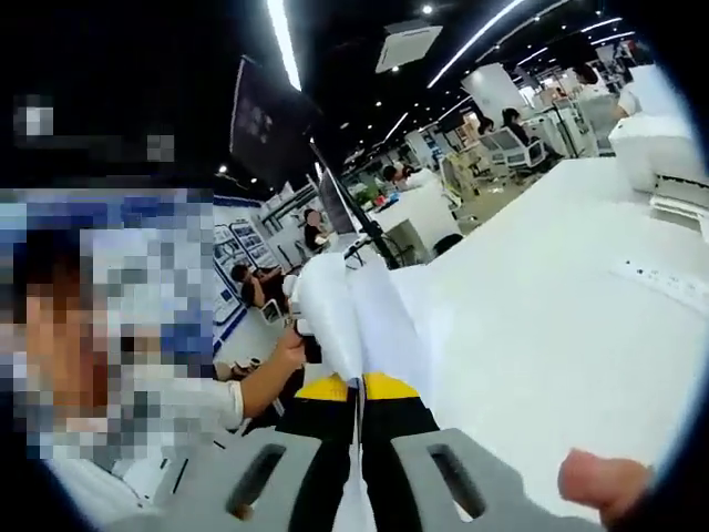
Input: Which is the closer of the two, the surface at 513,277 or the surface at 499,225? Tell me briefly.
Output: The surface at 513,277 is the nearer one.
Input: What's the distance from my viewpoint to the surface at 496,343? Tell me briefly.
Output: I'd estimate 0.343 m.
Input: What's the camera's distance to the surface at 525,417? Tell me briefly.
Output: Depth: 0.197 m.
Input: How far is the surface at 472,235 from where the picture was taken? Tell me briefly.
Output: Around 0.758 m.
Input: Looking at this photo, what's the depth of the surface at 526,288? Tell me briefly.
Output: Roughly 0.388 m.
Input: Tell me how far it is between the surface at 499,225 and the surface at 525,417. Tell me briefly.
Output: That's roughly 0.650 m.
